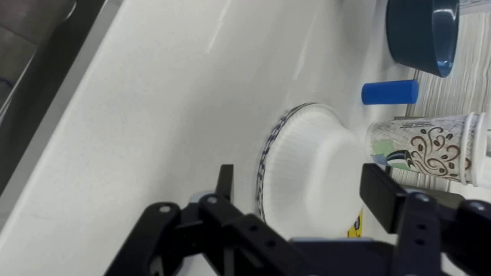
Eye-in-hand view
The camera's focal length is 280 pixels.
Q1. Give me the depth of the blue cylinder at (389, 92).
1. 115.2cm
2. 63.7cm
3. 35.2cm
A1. 3

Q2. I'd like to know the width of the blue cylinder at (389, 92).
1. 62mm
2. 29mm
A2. 2

